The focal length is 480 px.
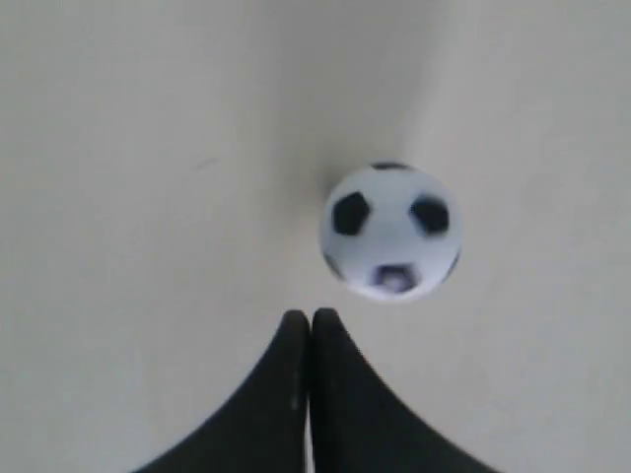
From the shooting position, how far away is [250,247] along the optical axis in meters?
0.132

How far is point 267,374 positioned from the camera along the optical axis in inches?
3.36

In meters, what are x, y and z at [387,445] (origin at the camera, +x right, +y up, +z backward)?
(0.010, -0.030, -0.065)

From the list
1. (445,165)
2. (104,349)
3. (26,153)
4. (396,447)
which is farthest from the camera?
(445,165)

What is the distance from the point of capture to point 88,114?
0.107 m

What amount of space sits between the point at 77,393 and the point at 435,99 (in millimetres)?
124

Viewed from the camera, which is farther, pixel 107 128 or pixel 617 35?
pixel 617 35

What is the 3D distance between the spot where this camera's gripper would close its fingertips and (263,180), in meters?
0.044

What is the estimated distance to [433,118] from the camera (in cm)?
14.0

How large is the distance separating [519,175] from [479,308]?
0.048m

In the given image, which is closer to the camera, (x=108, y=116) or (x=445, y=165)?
(x=108, y=116)

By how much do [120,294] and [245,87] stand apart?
60 millimetres

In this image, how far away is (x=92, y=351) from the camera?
0.125 metres

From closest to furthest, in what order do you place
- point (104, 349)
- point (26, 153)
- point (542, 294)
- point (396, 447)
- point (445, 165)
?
point (396, 447) < point (26, 153) < point (104, 349) < point (445, 165) < point (542, 294)

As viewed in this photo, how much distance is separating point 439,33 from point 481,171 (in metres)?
0.045

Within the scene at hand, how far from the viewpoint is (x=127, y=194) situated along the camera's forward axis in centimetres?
11.6

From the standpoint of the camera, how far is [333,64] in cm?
12.3

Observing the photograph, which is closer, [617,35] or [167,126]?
[167,126]

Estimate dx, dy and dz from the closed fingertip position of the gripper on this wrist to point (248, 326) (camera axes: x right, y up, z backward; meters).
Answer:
(-0.018, 0.000, -0.020)

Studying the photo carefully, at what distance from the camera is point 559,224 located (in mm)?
173

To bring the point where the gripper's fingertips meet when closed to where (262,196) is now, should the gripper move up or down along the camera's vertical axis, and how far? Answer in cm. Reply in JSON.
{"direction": "up", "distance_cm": 3.7}

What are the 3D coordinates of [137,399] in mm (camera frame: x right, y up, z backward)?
(-48, -50, -133)

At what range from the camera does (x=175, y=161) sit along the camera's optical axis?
0.385 ft

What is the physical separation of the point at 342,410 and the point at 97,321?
2.99 inches

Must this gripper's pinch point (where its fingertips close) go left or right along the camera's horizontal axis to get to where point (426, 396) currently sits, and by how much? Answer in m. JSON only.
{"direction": "right", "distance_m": 0.041}

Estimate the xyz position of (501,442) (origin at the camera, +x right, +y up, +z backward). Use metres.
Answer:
(0.076, -0.091, -0.198)

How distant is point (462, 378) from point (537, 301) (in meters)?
0.040
